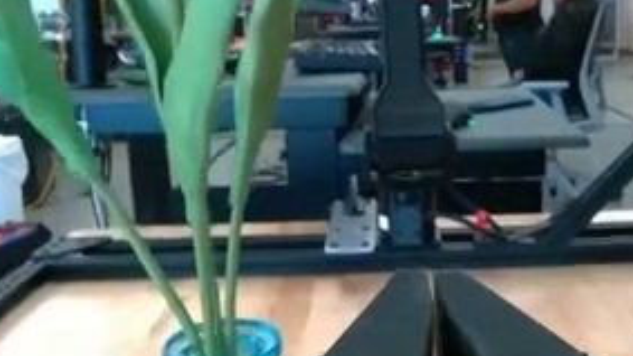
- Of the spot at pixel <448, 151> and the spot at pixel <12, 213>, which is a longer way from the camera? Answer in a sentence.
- Checking the spot at pixel <448, 151> against the spot at pixel <12, 213>, the farther from the camera turns out to be the spot at pixel <12, 213>.
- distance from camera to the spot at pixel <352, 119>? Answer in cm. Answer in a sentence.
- Seen from the camera, the spot at pixel <352, 119> lies at a depth of 110.0 centimeters.
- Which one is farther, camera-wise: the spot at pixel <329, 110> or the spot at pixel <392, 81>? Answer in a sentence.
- In this photo, of the spot at pixel <329, 110> and the spot at pixel <392, 81>, the more distant one is the spot at pixel <329, 110>.
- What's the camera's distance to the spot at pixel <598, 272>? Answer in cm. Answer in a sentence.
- Judging by eye, the spot at pixel <598, 272> is 66.7 centimeters from the camera.
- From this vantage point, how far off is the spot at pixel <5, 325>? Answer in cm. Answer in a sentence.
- From the lens, the spot at pixel <5, 325> is about 63.1 centimeters away.
